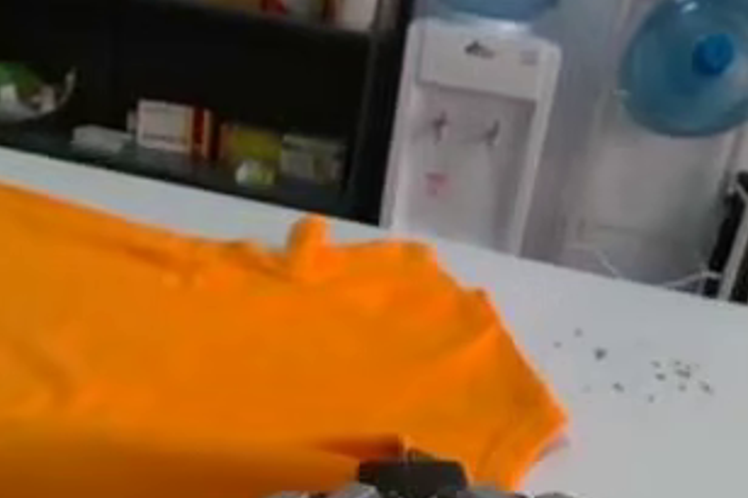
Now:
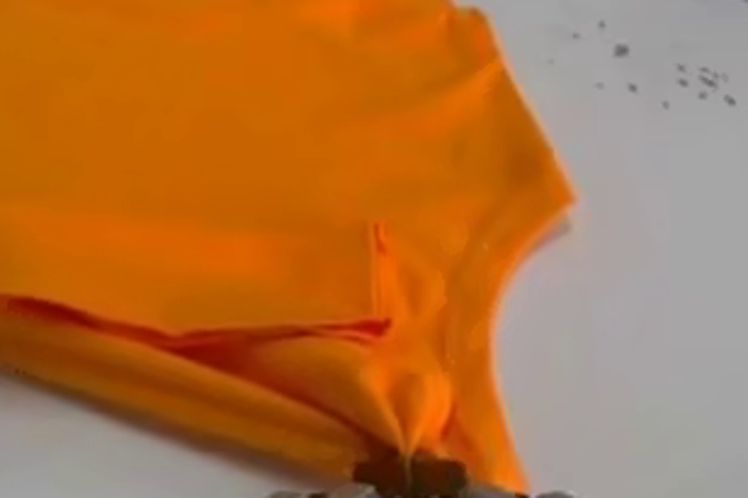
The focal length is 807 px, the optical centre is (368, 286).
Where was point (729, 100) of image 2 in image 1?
[705, 388]
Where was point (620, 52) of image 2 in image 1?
[599, 355]
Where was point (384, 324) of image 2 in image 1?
out of view
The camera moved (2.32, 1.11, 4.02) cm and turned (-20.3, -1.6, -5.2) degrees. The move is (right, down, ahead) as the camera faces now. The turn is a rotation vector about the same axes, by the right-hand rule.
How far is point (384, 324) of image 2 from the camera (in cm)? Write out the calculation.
Match in image 1: out of view, so can't triangulate
Depth: about 27.4 cm
